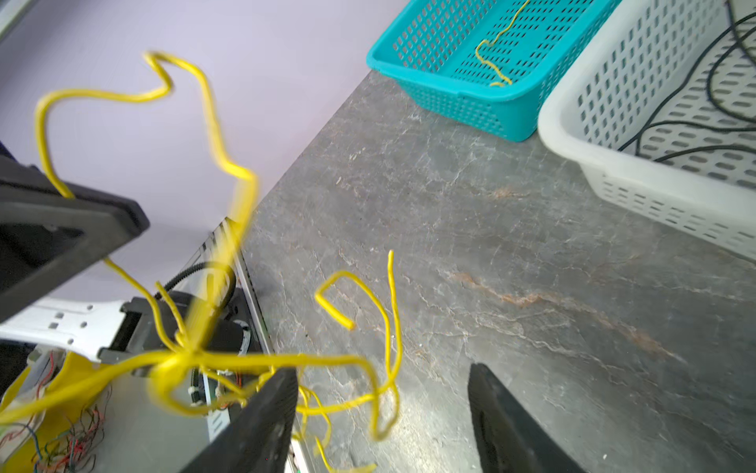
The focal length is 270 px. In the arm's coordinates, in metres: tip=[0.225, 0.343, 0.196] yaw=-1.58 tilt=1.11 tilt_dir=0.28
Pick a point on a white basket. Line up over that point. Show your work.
White basket: at (675, 188)
Going straight down, the gripper lands at: (486, 394)
Offset right in the image ≈ 0.134 m
Offset up in the image ≈ 0.080 m
Image right, in the arm's axes = (cos(yaw), sin(yaw)) = (cos(-1.58), sin(-1.58)) = (-0.009, -1.000)
Image up, in the arm's axes = (-sin(yaw), cos(yaw)) = (1.000, -0.009)
Move = offset right × image right + offset up × image up = 0.134 × (-0.009, -1.000) + 0.080 × (1.000, -0.009) = (0.079, -0.135) m
Target = tip + move = (0.225, 0.343) + (0.079, -0.135) = (0.304, 0.208) m
Length of the move = √(0.079² + (-0.135)²) = 0.156 m
Already lined up (within 0.02 m)? 0.156 ≥ 0.02, so no
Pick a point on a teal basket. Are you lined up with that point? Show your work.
Teal basket: at (423, 51)
Going straight down, the gripper lands at: (486, 394)
Offset right in the image ≈ 0.009 m, after correcting for the viewing angle (in raw pixels, the point is left of the landing spot)
Offset up in the image ≈ 0.425 m
Image right, in the arm's axes = (cos(yaw), sin(yaw)) = (cos(-1.58), sin(-1.58)) = (-0.009, -1.000)
Image up, in the arm's axes = (-sin(yaw), cos(yaw)) = (1.000, -0.009)
Move = offset right × image right + offset up × image up = 0.009 × (-0.009, -1.000) + 0.425 × (1.000, -0.009) = (0.425, -0.013) m
Target = tip + move = (0.225, 0.343) + (0.425, -0.013) = (0.650, 0.330) m
Length of the move = √(0.425² + (-0.013)²) = 0.425 m
Lined up (within 0.02 m)? 0.425 ≥ 0.02, so no
